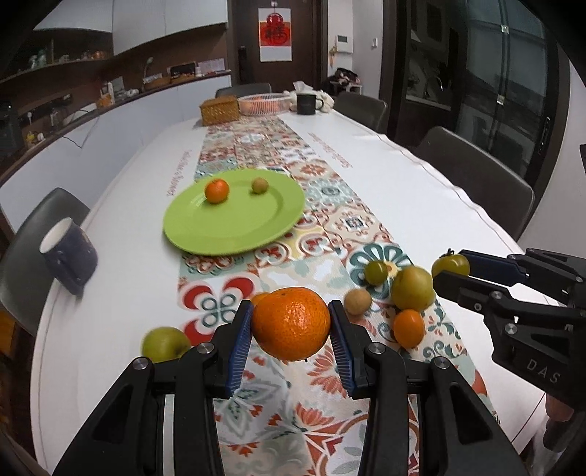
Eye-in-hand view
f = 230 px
Relative to the camera, is the spot at pixel column 289, row 424 farther off than the spot at pixel column 160, row 197? No
Work out how much farther the spot at pixel column 329, row 348 lies from the camera than the spot at pixel column 327, row 323 does. Approximately 9 cm
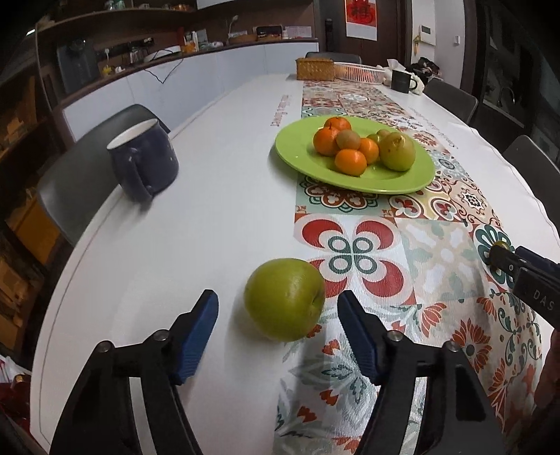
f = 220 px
Relative to the camera, is the spot at pixel column 156, row 278 farther off than the spot at pixel column 367, row 208? No
Work out how much farther the spot at pixel column 259, row 173 lies from the camera than the spot at pixel column 394, row 265 does. Approximately 9 cm
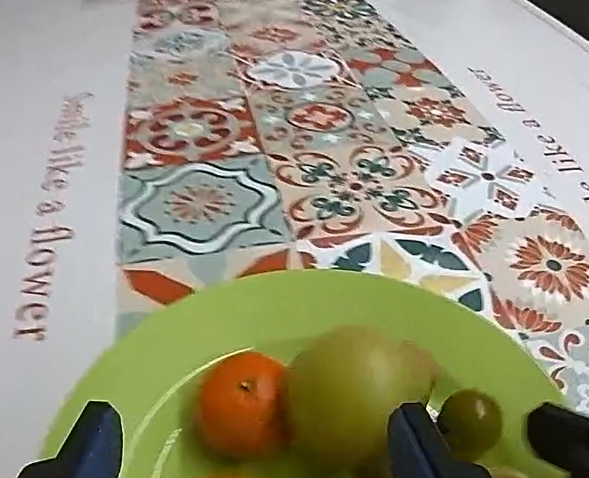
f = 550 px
Relative to the camera, is the spot at pixel column 329, row 153 farther off than the spot at pixel column 254, row 403? Yes
Work out how much farther the spot at pixel column 403, row 249 lies from the camera than the spot at pixel column 175, row 411 does. Approximately 9 cm
